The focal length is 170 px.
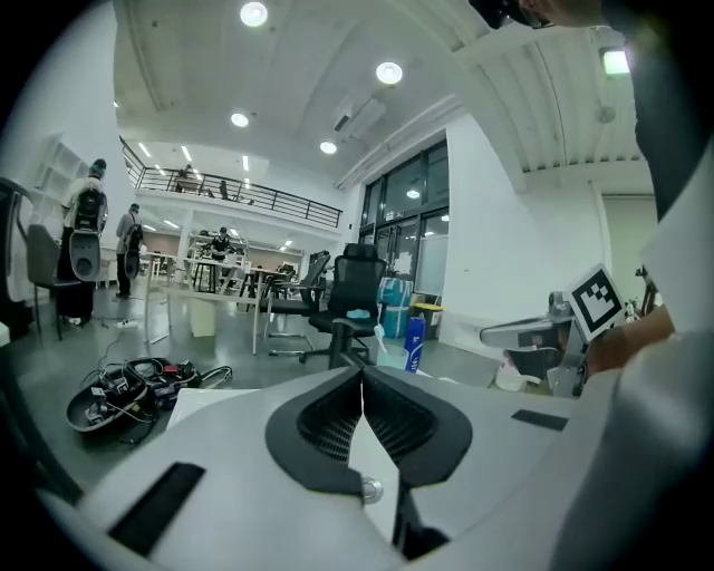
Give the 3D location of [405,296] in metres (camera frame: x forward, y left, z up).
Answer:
(2.406, -0.696, -0.168)

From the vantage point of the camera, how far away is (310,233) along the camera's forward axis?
543.5 cm

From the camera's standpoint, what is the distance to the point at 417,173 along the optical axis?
3759mm

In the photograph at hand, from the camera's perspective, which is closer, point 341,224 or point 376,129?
point 376,129

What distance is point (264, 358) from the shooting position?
1229 millimetres

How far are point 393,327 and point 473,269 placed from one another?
58.67 inches

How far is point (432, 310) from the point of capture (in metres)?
2.383

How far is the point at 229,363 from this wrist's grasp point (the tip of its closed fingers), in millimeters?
1441

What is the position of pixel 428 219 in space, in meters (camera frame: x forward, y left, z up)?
(3.474, -1.591, 1.473)

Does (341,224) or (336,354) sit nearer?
(336,354)

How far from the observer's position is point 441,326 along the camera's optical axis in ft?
8.117

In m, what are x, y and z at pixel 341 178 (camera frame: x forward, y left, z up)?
(5.513, 0.582, 3.847)

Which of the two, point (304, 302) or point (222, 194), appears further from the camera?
point (222, 194)

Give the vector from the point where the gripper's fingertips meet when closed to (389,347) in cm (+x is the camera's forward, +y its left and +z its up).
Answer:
(30.8, -7.5, -11.0)

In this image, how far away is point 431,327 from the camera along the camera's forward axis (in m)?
2.397

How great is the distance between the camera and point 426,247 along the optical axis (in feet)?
11.252

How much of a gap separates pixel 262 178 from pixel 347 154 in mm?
2971

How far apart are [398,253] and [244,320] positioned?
3.526 meters

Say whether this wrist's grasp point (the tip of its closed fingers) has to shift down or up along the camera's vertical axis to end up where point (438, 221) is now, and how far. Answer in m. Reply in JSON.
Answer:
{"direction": "up", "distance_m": 1.400}

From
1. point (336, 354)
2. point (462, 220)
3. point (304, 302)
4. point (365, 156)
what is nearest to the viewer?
point (336, 354)

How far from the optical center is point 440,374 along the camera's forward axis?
140.6cm

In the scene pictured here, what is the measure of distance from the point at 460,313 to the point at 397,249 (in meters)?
2.337

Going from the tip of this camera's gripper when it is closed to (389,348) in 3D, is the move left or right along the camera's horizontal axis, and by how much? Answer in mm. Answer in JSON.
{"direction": "right", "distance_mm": 74}

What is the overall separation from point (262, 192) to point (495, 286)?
6413 millimetres

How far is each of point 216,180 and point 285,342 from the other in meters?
6.020

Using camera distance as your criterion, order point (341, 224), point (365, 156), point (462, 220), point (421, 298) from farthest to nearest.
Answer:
point (341, 224)
point (365, 156)
point (421, 298)
point (462, 220)

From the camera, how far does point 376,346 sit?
1.994 metres
